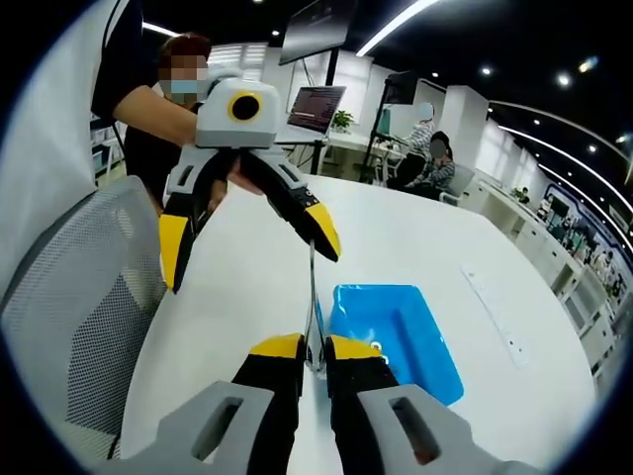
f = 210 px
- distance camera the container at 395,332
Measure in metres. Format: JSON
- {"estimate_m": 0.253}
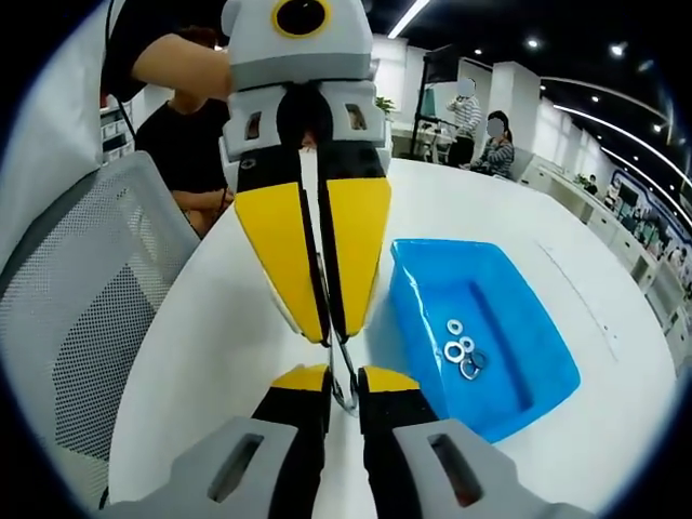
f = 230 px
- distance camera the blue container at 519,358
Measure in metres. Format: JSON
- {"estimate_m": 0.147}
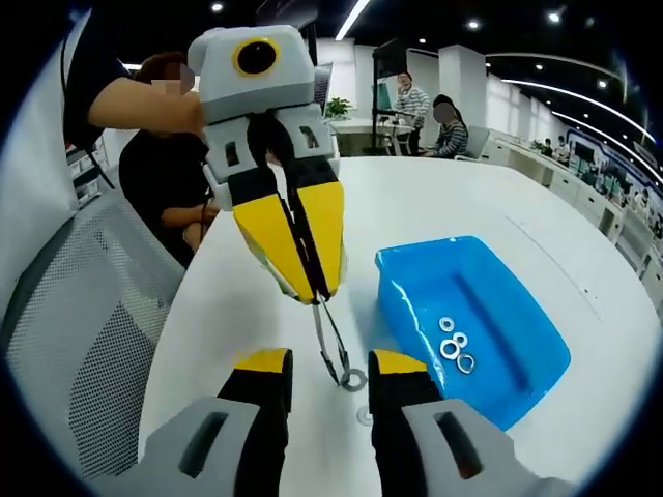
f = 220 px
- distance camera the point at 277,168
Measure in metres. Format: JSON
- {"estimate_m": 0.604}
